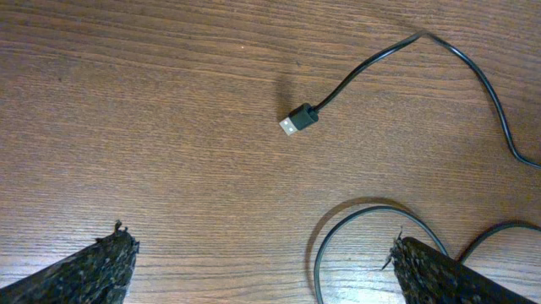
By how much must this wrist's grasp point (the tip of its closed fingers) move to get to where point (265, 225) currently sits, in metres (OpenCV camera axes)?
(-0.003, 0.022, 0.115)

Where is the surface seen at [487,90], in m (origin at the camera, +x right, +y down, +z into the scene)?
(0.169, -0.048, 0.211)

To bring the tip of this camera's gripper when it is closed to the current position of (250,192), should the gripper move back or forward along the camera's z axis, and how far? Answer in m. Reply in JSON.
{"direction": "forward", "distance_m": 0.111}

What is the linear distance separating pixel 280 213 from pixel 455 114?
0.156 m

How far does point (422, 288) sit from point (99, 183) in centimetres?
20.7

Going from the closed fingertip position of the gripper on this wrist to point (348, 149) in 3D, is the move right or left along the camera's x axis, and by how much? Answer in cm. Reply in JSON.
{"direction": "right", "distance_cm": 6.0}

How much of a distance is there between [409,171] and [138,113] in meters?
0.208

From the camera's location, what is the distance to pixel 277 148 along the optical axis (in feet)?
0.671

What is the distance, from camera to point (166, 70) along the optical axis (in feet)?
0.633

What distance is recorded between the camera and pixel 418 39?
203 mm

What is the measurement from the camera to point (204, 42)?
0.193m

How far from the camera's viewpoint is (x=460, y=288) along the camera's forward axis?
0.067 metres

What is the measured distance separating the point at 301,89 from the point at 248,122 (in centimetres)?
4.5

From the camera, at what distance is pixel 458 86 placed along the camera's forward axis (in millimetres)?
209

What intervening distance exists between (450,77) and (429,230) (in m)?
0.122

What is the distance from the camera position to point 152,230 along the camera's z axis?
0.204 metres

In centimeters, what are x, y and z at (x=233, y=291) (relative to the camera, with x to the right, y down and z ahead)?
(-2.9, 10.9, 21.4)

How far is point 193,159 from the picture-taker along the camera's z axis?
0.201 metres

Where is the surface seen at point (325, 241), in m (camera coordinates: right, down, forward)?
(0.042, 0.069, 0.215)

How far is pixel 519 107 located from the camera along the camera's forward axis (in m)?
0.215

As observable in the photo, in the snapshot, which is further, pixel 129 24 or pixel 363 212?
pixel 363 212

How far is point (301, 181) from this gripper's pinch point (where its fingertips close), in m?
0.116

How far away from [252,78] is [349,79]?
0.230 ft

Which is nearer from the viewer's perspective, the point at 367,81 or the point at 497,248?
the point at 367,81

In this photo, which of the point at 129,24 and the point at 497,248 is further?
the point at 497,248
